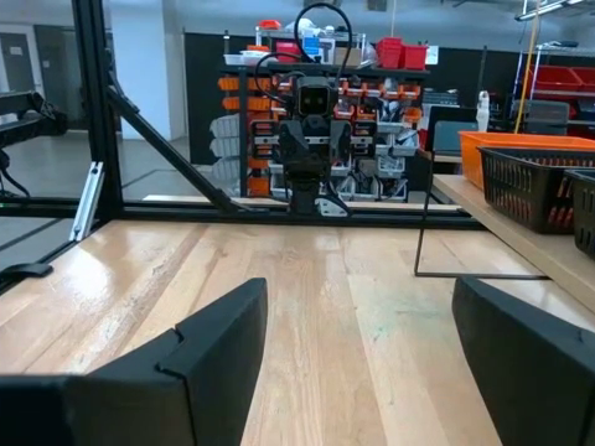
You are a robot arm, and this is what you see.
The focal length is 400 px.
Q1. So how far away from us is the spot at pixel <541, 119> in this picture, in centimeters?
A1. 311.5

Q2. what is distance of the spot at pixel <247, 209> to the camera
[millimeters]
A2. 759

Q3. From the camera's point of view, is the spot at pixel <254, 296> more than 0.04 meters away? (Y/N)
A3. Y

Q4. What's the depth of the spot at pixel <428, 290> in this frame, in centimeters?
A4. 52.1

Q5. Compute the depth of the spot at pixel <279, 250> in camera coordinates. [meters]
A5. 0.636

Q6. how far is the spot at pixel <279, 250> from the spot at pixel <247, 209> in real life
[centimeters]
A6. 15.5

